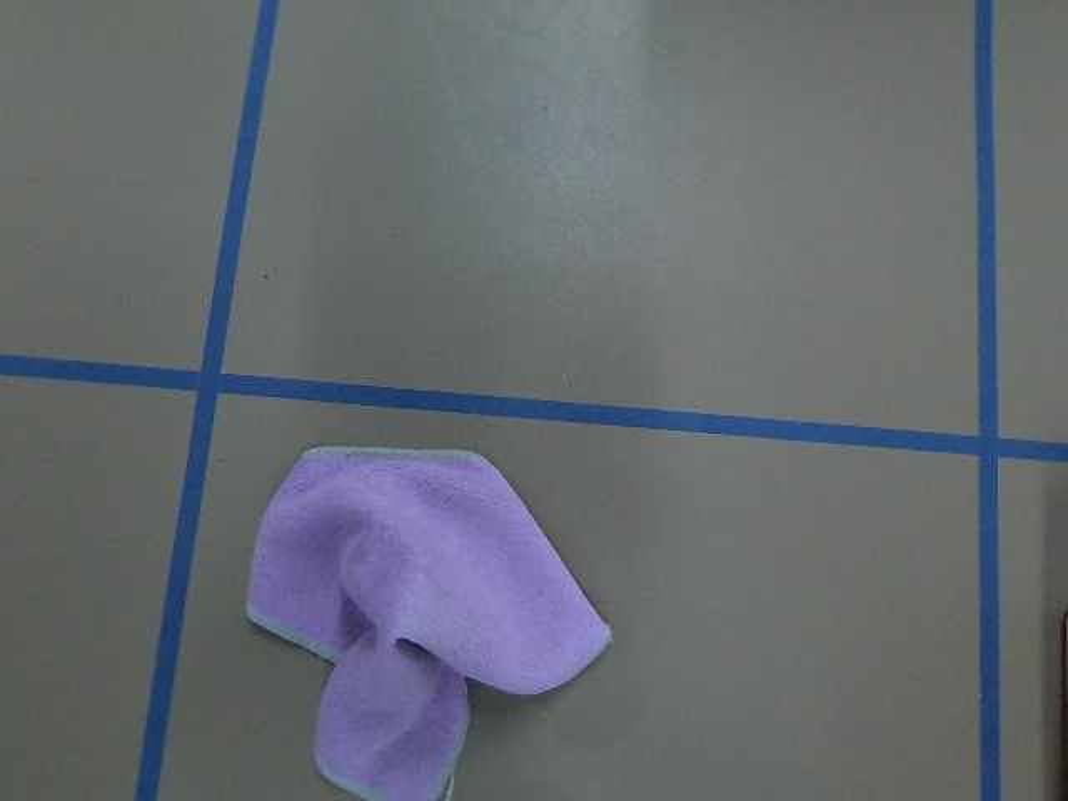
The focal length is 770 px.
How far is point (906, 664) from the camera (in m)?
0.38
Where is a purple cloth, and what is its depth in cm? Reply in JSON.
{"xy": [403, 563], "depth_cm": 30.2}
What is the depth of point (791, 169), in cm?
41.8
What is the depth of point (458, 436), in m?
0.39
